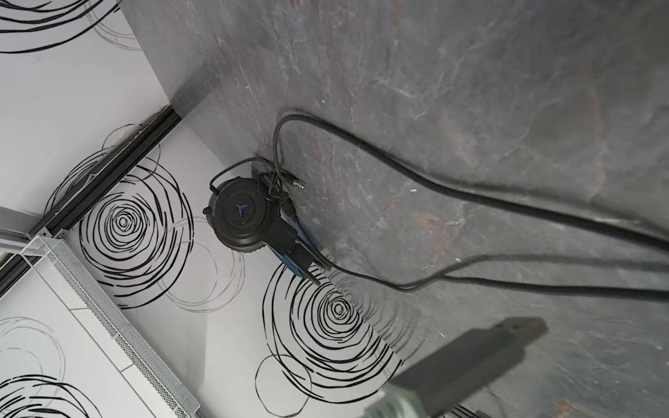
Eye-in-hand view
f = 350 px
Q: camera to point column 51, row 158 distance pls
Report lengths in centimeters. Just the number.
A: 57.1
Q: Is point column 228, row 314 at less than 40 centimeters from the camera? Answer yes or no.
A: no
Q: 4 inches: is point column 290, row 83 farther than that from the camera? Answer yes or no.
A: yes
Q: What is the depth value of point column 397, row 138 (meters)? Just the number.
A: 0.189
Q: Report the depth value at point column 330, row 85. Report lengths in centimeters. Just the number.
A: 20.0
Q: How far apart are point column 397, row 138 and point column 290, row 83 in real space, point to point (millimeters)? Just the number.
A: 86
